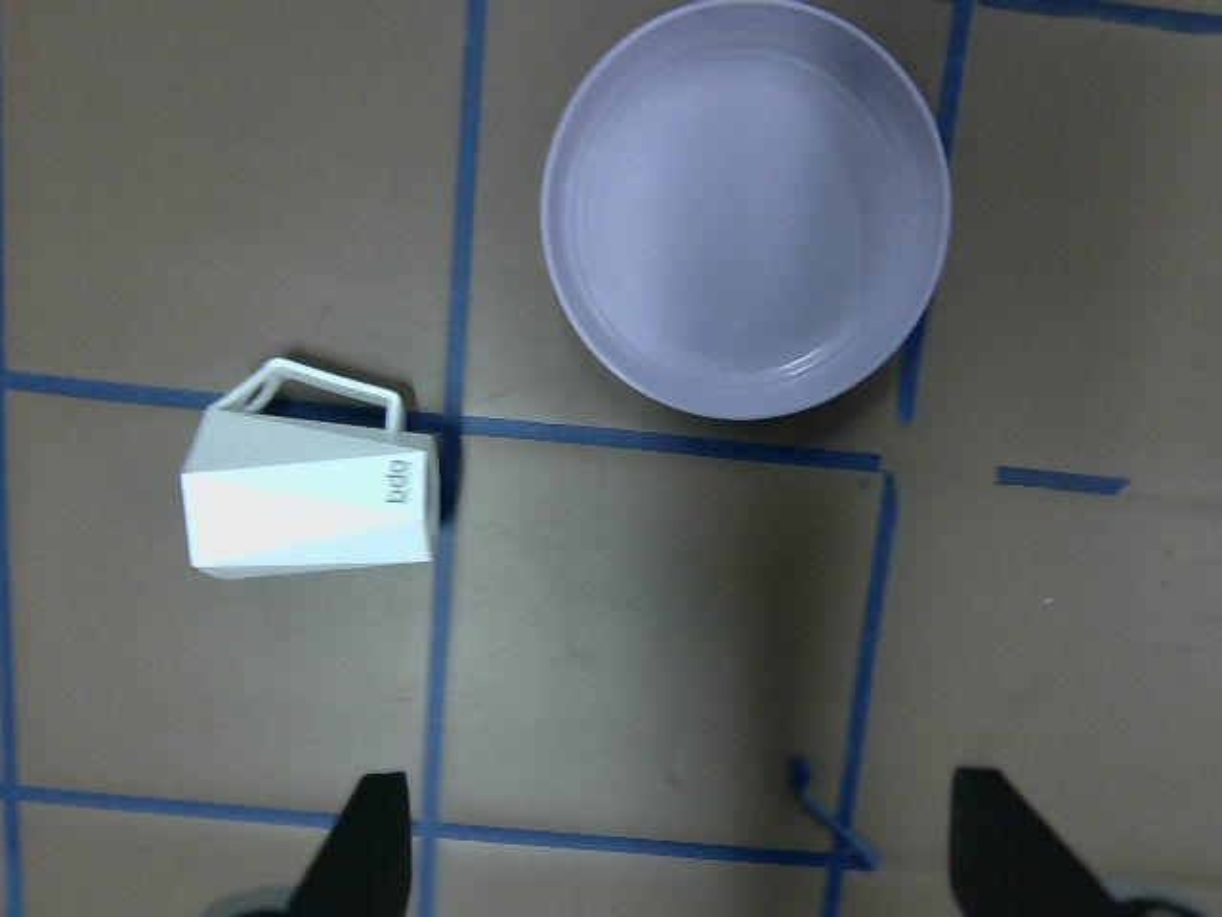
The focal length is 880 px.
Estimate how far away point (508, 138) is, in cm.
44.6
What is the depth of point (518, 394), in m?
0.470
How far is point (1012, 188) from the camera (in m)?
0.454
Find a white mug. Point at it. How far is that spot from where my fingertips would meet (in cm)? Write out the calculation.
Where the fingertips would meet: pixel (684, 779), depth ≈ 16.0 cm
White mug: pixel (304, 512), depth ≈ 40.9 cm
Forward = object depth − fingertip depth = 40.9 − 16.0 = 24.9 cm
Right of the fingertips ≈ -15.8 cm
Down from the fingertips ≈ -3.3 cm
Distance = √(forward² + right² + down²) = √(24.9² + (-15.8)² + (-3.3)²) = 29.7 cm
